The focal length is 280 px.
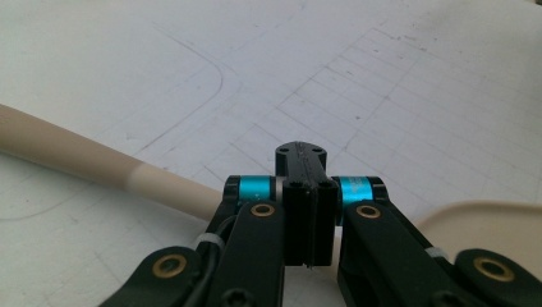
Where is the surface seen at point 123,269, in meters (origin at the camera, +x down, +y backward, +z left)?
(0.046, -0.110, 0.059)

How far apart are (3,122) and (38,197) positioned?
0.130 ft

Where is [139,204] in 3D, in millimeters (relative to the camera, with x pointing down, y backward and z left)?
(23, -127, 60)

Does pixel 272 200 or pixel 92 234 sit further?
pixel 92 234

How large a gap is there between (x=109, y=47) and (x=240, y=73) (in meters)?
0.096

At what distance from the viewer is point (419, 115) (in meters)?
0.177

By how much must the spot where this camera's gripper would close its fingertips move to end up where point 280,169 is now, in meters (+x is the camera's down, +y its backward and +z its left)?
(-0.002, 0.021, 0.006)

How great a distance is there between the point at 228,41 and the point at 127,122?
0.099m

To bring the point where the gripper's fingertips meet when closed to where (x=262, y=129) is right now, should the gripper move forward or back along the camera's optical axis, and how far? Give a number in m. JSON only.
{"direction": "forward", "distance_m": 0.046}

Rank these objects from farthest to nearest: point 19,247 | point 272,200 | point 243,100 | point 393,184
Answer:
1. point 243,100
2. point 393,184
3. point 19,247
4. point 272,200

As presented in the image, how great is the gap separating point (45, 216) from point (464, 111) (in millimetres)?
242

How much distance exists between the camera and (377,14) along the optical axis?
256 millimetres

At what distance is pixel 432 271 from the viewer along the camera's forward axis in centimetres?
4.9

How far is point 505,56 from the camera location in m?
0.230

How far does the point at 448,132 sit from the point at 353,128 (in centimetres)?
6.0

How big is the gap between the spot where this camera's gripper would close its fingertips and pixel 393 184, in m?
0.062

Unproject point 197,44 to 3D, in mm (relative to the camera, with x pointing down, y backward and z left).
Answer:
(-81, -205, 55)

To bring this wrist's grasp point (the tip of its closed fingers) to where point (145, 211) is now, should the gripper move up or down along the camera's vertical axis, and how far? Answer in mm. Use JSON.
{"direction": "down", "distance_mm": 19}

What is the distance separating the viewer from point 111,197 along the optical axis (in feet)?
0.418

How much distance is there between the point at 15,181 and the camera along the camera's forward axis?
12.9cm

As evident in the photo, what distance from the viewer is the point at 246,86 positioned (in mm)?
181

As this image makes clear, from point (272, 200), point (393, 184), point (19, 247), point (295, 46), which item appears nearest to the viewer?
point (272, 200)

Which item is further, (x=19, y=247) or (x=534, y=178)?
(x=534, y=178)

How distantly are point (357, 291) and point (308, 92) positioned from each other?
0.449ft

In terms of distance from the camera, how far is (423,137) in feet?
0.544

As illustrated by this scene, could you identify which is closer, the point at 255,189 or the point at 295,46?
the point at 255,189

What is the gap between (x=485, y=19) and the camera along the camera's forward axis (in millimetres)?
269
